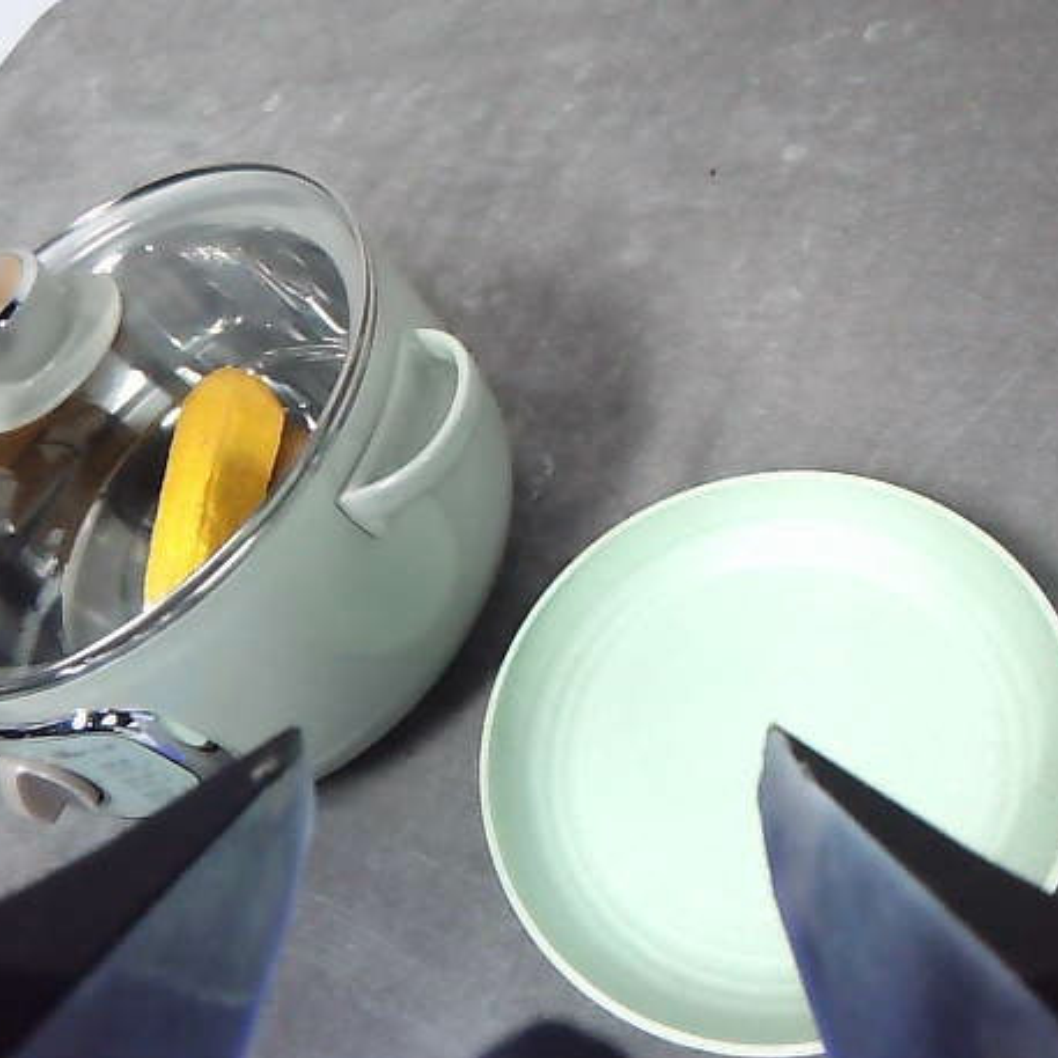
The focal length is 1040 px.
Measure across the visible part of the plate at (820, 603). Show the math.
Real size ≈ 20.0 cm
Edges: (523, 922), (1026, 574)
Size in pixels = √((1026 - 523)² + (922 - 574)²) = 612 px
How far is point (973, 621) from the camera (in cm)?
35.2
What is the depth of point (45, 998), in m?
0.071
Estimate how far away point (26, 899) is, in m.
0.086
